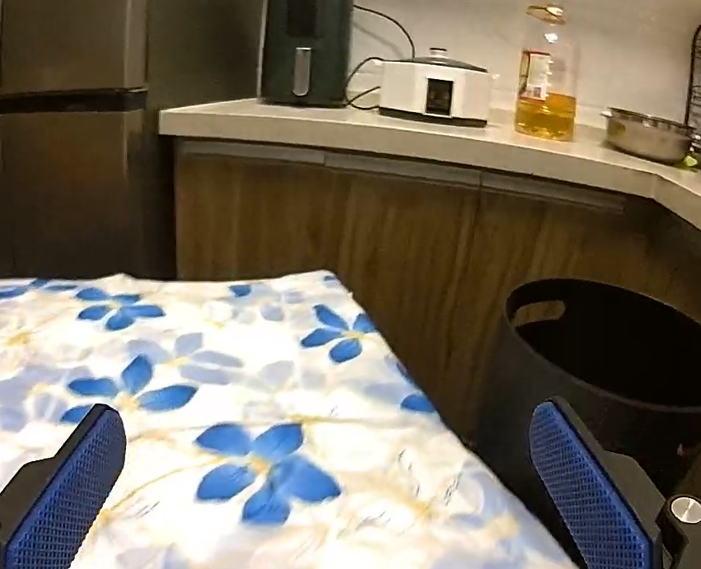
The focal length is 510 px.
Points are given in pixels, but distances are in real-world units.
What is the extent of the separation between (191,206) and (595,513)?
3.392ft

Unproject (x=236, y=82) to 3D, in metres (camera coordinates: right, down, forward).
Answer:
(-0.306, -0.548, 1.264)

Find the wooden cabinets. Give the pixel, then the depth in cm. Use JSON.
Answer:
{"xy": [401, 240], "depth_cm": 96.4}

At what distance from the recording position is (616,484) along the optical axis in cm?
7.8

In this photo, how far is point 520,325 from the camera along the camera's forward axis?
1.577 feet

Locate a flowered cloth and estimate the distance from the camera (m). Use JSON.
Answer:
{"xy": [22, 371], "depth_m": 0.349}

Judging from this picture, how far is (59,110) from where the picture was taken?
836 millimetres

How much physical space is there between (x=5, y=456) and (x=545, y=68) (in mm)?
1253

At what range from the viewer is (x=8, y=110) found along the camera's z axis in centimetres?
85.7

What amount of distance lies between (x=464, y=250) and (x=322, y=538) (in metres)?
0.757

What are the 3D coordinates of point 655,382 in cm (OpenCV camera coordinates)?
(32.0, 10.4, 44.9)

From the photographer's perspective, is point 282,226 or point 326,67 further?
point 326,67

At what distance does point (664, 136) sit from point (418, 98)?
0.649 meters

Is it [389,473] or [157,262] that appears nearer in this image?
[389,473]

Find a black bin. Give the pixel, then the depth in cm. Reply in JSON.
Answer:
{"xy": [607, 371], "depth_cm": 49.4}

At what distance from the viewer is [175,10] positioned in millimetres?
885

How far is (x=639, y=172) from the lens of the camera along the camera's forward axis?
2.647 ft

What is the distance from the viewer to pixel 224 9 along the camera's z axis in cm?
110.1

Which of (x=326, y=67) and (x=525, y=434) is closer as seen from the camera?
(x=525, y=434)

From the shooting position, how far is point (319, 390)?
40.9 centimetres
